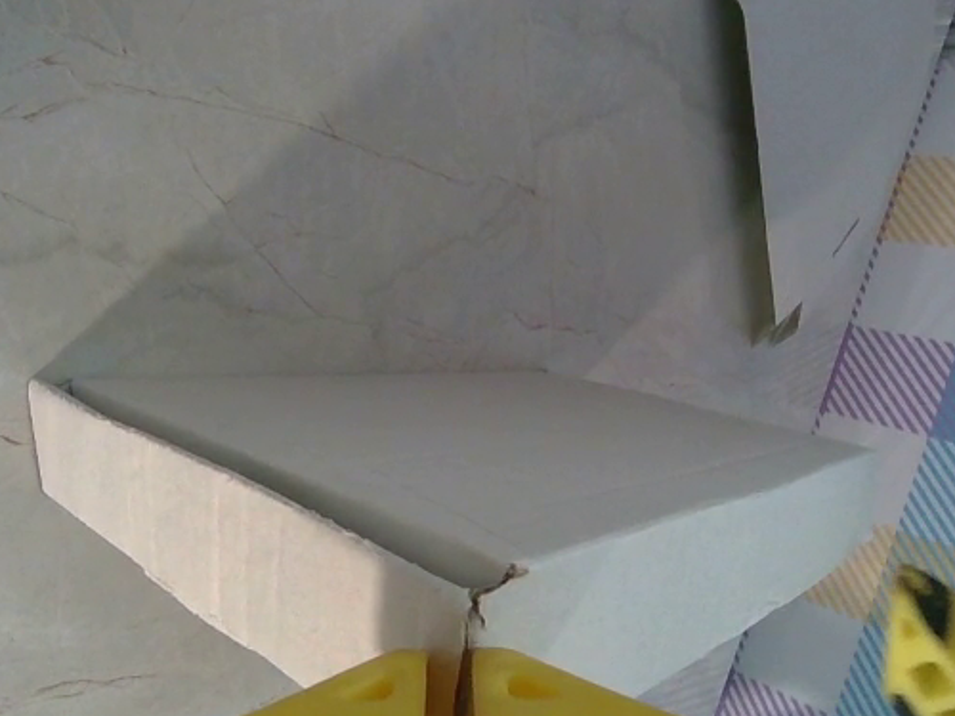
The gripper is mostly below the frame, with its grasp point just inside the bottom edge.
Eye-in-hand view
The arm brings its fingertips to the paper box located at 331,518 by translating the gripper 17 millimetres left, 9 millimetres up and 24 millimetres forward.
